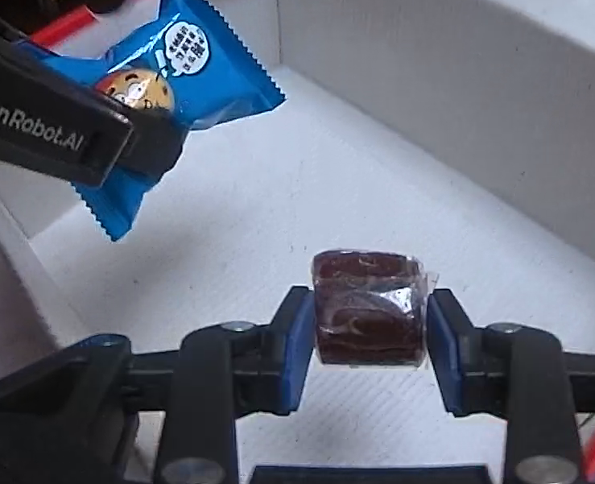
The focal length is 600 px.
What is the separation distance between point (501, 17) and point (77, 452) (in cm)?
24.3

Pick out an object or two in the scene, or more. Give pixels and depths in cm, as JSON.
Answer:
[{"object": "wrapped brown sweet", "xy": [369, 318], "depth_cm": 14.7}]

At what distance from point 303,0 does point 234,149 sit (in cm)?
9.6

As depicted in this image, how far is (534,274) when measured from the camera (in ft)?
0.925

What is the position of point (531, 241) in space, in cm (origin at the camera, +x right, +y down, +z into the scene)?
(12.0, 0.1, 29.2)

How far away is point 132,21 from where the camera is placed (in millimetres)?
277

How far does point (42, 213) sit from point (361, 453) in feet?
0.684

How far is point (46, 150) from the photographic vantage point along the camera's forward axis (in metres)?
0.126

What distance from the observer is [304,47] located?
35.7 centimetres

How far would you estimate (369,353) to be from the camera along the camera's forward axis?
148 millimetres

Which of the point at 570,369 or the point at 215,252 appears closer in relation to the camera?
the point at 570,369

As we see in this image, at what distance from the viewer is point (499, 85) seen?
0.263m

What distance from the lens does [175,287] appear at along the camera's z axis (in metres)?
0.296

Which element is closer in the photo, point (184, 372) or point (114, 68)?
point (184, 372)

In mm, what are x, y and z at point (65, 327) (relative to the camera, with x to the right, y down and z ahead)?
(-69, 26, 168)

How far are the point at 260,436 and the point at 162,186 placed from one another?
0.156m

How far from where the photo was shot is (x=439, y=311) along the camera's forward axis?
12.7 cm
